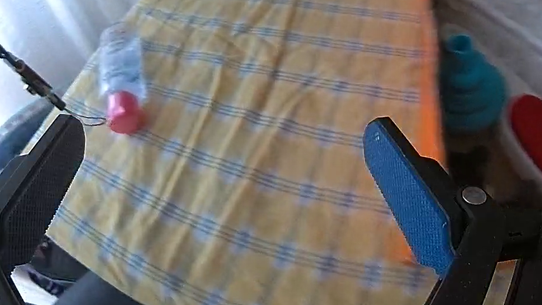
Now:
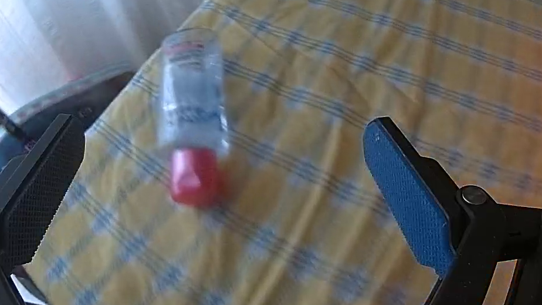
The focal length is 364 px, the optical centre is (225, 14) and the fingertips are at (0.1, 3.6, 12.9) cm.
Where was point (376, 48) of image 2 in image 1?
[250, 16]
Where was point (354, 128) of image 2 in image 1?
[231, 69]
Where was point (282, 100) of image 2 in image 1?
[182, 60]
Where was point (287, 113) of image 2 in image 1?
[185, 67]
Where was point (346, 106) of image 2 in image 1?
[226, 57]
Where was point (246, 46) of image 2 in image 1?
[159, 30]
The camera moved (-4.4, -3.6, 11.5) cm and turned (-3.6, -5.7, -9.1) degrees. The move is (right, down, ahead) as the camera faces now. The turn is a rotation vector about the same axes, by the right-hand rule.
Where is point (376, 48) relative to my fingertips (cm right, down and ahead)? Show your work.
Match in image 1: (250, 16)
Lens distortion: too large to triangulate
Depth ≈ 23.0 cm
Right of the camera ≈ 10.1 cm
Down from the camera ≈ 2.3 cm
Offset = (right, down, depth) - fingertips = (10.1, 2.3, 23.0) - (0.1, 3.6, 12.9) = (10.0, -1.3, 10.1) cm
Is that point where the fingertips would close? no
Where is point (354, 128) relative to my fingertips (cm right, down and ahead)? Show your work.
Match in image 1: (231, 69)
Lens distortion: too large to triangulate
Depth ≈ 18.7 cm
Right of the camera ≈ 7.1 cm
Down from the camera ≈ 6.4 cm
Offset = (right, down, depth) - fingertips = (7.1, 6.4, 18.7) - (0.1, 3.6, 12.9) = (7.0, 2.8, 5.8) cm
Is that point where the fingertips would close? no
